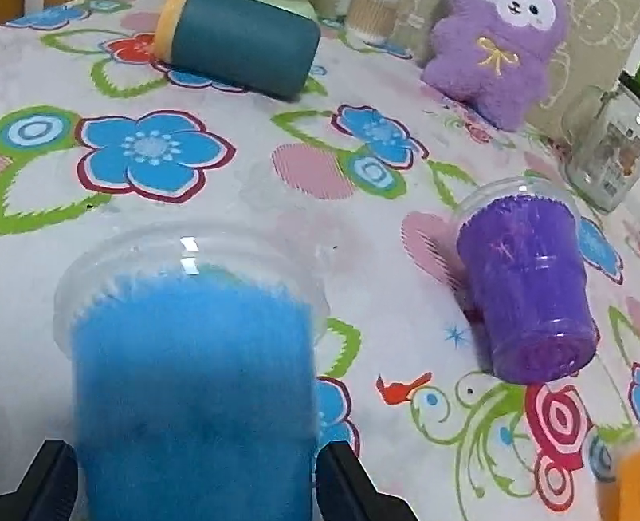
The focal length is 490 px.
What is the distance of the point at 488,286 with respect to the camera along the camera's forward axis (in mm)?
225

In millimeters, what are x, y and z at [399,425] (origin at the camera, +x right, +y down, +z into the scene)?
(33, 63, 185)

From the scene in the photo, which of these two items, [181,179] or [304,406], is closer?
[304,406]

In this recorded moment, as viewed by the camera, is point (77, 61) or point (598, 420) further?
point (77, 61)

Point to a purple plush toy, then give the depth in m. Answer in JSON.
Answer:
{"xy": [501, 27], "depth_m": 0.448}

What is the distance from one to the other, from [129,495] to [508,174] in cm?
41.1

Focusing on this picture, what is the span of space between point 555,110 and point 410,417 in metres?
0.531

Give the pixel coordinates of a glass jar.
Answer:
[614,148]

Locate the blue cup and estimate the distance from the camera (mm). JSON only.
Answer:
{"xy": [192, 435], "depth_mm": 83}

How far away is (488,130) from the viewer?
18.92 inches

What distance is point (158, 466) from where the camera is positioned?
0.082 meters

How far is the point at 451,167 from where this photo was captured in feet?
1.210

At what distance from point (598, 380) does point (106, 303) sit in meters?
0.285

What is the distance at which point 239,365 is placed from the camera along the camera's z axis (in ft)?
0.296

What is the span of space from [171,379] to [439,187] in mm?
284

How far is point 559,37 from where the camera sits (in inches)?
18.11

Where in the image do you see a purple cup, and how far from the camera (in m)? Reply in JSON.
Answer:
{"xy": [532, 290], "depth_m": 0.206}

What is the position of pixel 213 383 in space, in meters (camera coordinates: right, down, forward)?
(-0.019, 0.023, 0.087)

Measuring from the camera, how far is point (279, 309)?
103mm

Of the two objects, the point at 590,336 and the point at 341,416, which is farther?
the point at 590,336

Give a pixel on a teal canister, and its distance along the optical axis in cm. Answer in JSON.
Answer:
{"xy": [238, 38], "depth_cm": 31.2}

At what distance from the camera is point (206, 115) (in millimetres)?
297
